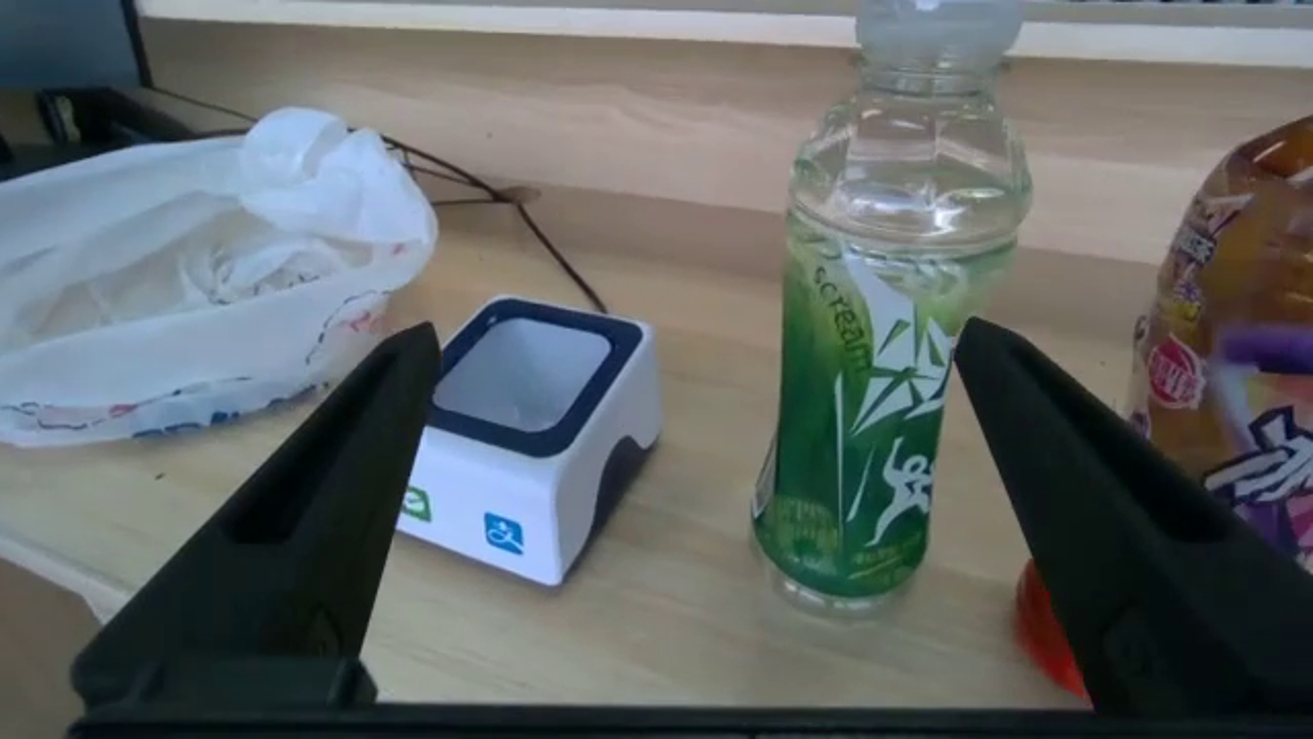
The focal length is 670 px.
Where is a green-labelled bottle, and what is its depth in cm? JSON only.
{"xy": [885, 327], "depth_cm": 18.2}
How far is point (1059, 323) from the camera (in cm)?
42.5
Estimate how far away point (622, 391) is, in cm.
28.9
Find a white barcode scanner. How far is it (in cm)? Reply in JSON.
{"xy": [530, 430], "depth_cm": 26.7}
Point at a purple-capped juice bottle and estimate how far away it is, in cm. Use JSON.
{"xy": [1236, 391], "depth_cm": 15.6}
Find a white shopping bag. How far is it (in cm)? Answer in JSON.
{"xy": [195, 267], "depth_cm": 49.7}
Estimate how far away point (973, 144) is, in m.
0.165
